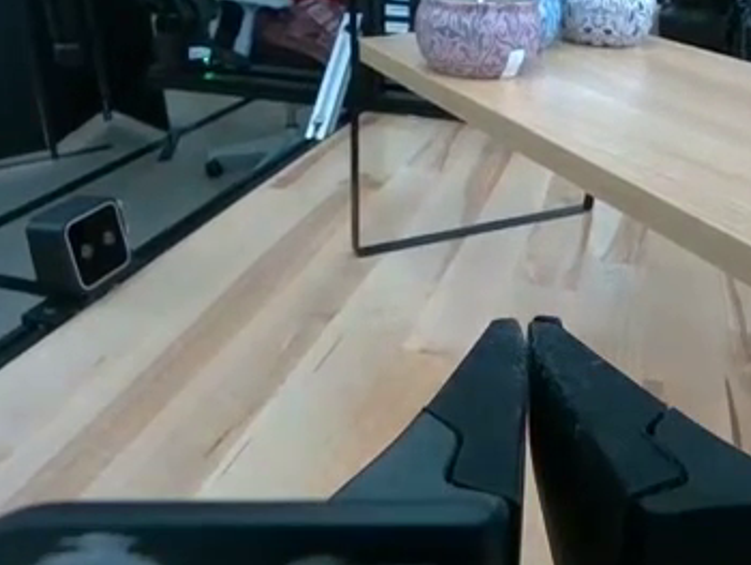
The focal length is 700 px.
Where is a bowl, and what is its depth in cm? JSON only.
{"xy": [479, 26], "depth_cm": 32.3}
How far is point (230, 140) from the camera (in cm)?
311.0
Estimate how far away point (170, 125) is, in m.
3.193
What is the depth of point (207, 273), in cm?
44.5
